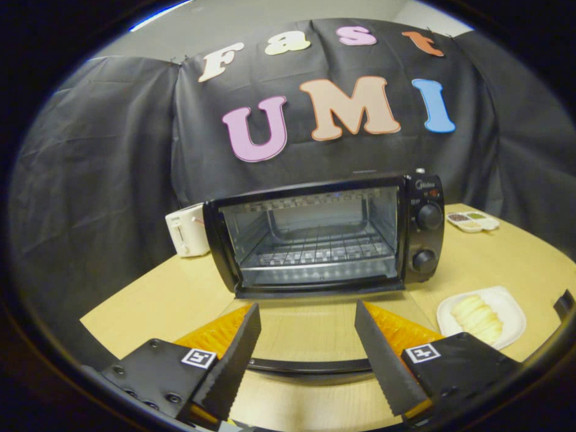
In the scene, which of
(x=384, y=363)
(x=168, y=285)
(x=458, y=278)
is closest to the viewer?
(x=384, y=363)

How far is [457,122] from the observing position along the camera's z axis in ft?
1.736

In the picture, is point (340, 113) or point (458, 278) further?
point (340, 113)

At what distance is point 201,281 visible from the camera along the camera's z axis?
17.67 inches

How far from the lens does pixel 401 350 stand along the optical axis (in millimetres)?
64

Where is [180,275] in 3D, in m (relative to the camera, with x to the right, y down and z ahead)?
(-0.315, 0.190, 0.500)

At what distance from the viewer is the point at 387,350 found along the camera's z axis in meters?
0.065

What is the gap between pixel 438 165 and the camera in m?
0.626

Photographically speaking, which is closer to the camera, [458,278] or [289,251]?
[458,278]

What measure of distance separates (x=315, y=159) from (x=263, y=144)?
229 millimetres

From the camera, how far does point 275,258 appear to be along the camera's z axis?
14.72 inches

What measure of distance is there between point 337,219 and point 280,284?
0.253 metres

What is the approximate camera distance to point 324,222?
0.501 metres

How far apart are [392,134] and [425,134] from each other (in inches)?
6.04

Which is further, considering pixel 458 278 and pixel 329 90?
pixel 329 90

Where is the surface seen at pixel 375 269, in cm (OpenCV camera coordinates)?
(14.2, 10.0, 29.7)

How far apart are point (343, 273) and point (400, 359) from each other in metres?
0.260

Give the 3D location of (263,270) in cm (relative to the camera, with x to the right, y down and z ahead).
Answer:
(-4.2, 10.3, 32.6)

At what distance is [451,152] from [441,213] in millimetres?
661

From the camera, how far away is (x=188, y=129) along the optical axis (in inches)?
33.51

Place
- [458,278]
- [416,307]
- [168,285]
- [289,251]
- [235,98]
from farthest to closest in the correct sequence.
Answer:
[235,98] > [168,285] > [289,251] > [458,278] > [416,307]

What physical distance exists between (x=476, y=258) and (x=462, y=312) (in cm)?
20.1

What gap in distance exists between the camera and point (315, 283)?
30.0 centimetres
